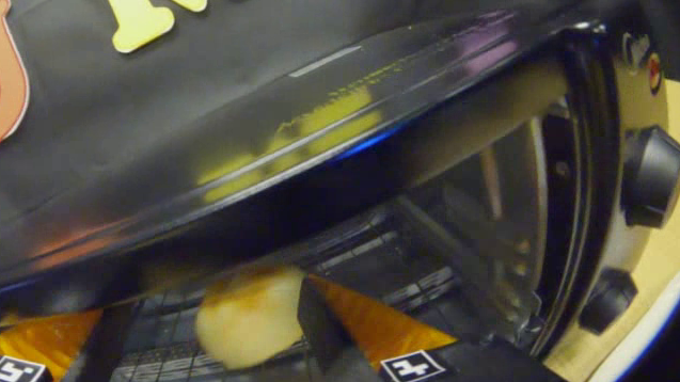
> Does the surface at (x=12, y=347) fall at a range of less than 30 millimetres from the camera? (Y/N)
N
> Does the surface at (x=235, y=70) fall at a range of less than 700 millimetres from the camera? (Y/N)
Y
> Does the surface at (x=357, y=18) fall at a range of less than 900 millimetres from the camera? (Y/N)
Y
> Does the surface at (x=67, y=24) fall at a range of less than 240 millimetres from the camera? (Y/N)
N
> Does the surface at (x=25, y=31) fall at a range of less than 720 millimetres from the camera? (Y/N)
Y
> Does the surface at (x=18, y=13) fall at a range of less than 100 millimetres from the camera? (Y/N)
N
